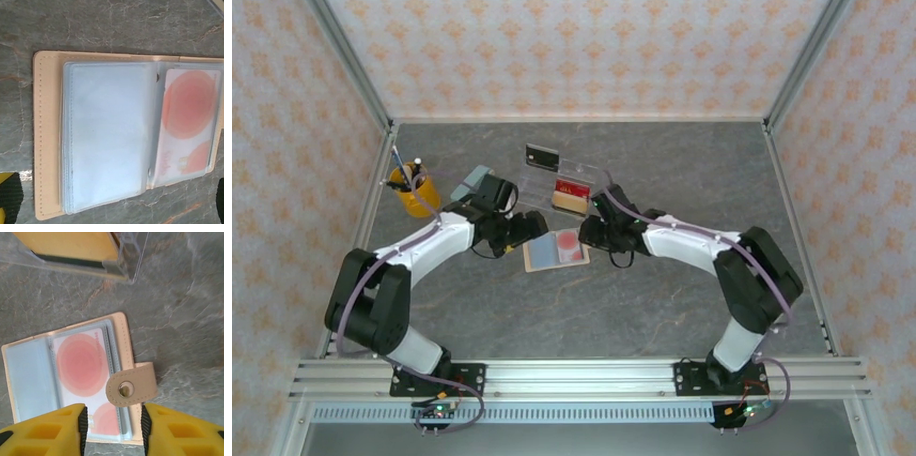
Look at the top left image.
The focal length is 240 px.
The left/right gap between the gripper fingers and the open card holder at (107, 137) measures 0.8 cm to the left.
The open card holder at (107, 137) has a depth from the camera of 15.5 cm.
